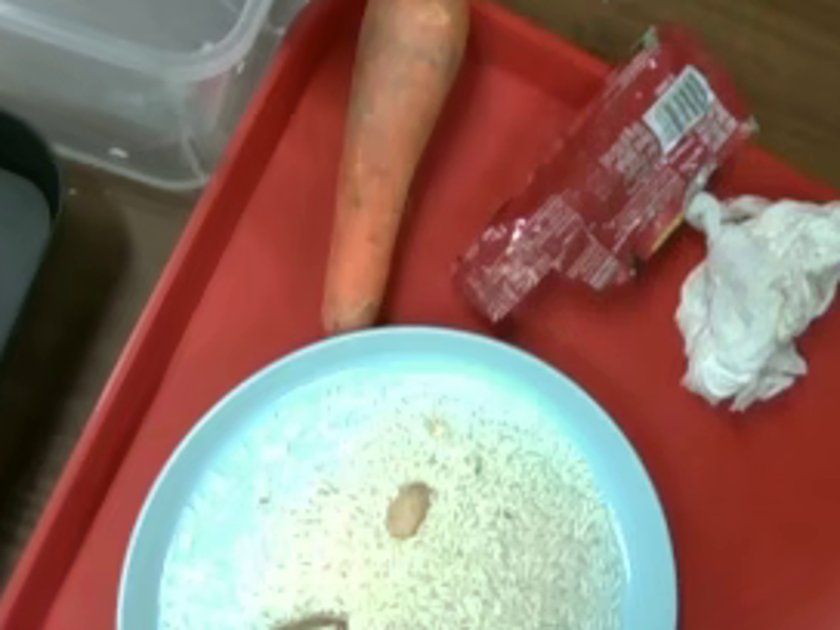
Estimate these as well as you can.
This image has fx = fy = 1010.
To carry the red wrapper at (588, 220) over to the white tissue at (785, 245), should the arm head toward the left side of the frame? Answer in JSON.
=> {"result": "no"}
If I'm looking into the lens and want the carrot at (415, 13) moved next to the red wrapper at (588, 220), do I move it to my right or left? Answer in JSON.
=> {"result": "left"}
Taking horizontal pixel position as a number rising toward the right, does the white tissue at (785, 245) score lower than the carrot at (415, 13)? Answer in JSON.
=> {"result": "no"}
